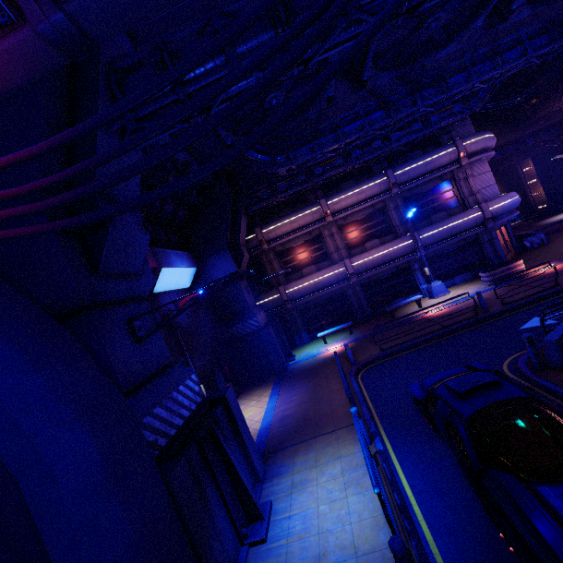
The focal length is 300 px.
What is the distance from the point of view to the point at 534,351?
8258mm

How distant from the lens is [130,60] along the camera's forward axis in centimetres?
621

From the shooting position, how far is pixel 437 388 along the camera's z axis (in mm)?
6830

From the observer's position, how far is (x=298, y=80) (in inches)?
441

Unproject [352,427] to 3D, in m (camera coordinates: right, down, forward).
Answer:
(2.23, 4.62, 9.29)

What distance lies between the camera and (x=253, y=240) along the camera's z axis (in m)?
21.5

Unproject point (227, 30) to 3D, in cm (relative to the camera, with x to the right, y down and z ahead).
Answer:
(-53, -247, 293)

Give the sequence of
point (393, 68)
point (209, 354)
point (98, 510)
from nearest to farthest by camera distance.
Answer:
point (98, 510) < point (393, 68) < point (209, 354)

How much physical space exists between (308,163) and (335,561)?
14.3 m

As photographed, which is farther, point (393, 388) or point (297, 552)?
point (393, 388)

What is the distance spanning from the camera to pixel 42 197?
5630 millimetres

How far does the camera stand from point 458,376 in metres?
6.87

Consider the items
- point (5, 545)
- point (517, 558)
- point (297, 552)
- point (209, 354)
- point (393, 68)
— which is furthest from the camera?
point (209, 354)

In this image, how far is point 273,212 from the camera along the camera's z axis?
2258 centimetres

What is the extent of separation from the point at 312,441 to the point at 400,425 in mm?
2754

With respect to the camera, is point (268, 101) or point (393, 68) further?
point (393, 68)

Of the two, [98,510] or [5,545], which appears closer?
[98,510]

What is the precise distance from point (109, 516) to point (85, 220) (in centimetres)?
377

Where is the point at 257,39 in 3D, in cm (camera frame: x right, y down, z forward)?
(-49, -507, 621)

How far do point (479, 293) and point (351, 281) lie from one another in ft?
27.6

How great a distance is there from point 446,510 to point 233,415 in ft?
17.4

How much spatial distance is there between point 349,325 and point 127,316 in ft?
49.5

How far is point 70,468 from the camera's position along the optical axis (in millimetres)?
3714
